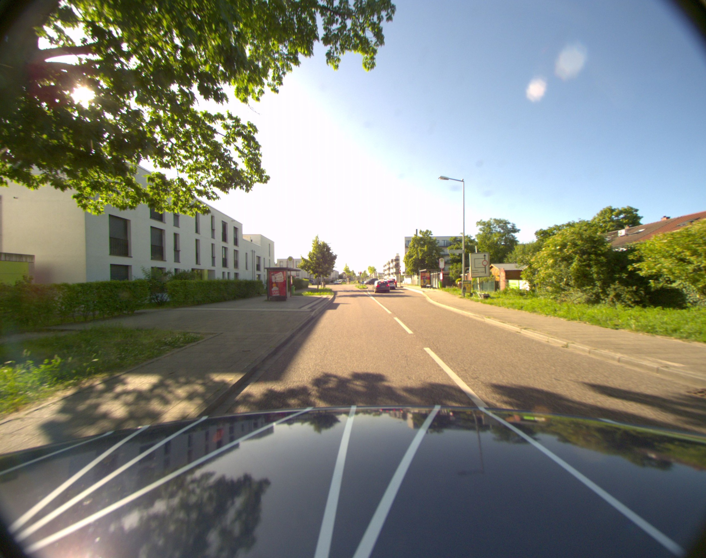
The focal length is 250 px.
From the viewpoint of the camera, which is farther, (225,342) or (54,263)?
(54,263)

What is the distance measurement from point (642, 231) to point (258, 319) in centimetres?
4570

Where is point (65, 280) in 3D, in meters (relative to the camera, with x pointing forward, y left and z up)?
(12.75, 14.84, 0.06)

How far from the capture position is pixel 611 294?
950cm

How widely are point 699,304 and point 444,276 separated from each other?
925 inches

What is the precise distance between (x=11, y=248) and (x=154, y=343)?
48.0ft

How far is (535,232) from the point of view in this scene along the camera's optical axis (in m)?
48.0

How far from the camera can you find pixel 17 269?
1123 cm

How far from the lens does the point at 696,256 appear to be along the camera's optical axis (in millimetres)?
7546

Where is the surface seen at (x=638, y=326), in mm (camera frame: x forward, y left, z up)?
(6917, -7918, -1236)

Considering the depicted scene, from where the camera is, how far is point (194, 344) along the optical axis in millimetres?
6060

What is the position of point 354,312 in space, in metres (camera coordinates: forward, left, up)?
(12.77, 0.00, -1.56)

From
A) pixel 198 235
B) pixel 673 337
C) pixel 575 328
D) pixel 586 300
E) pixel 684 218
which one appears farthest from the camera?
pixel 684 218

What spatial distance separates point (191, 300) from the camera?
13378 millimetres

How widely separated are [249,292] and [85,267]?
947 centimetres

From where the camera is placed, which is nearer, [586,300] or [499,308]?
[586,300]

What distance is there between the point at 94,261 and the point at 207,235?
11524mm

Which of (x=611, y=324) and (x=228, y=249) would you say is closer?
(x=611, y=324)

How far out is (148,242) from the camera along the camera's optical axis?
1695 cm

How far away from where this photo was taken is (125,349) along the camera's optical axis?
5443 millimetres

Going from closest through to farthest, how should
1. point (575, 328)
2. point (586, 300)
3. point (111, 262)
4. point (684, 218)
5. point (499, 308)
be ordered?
point (575, 328)
point (586, 300)
point (499, 308)
point (111, 262)
point (684, 218)

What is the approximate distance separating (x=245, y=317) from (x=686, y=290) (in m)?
15.9

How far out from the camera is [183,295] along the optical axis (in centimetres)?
1290
